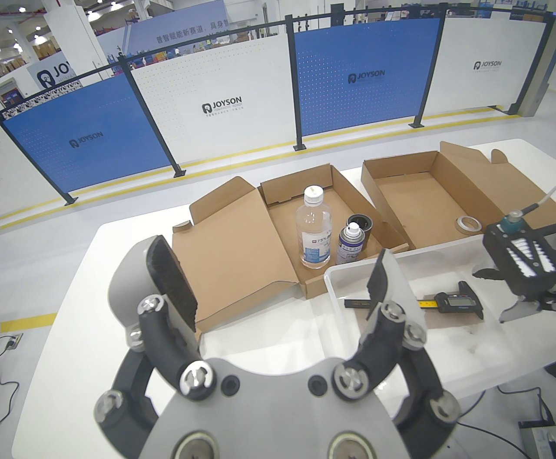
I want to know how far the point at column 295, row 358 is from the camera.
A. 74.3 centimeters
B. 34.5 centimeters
B. 34.5 centimeters
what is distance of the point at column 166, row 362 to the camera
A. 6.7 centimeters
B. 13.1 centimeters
A. 6.7 centimeters
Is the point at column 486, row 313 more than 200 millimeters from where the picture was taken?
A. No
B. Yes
B. Yes
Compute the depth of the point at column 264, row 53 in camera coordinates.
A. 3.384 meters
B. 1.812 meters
B. 1.812 meters
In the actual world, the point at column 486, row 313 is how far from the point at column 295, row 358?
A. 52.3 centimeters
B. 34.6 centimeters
B. 34.6 centimeters
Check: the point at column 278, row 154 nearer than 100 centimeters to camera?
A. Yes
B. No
B. No
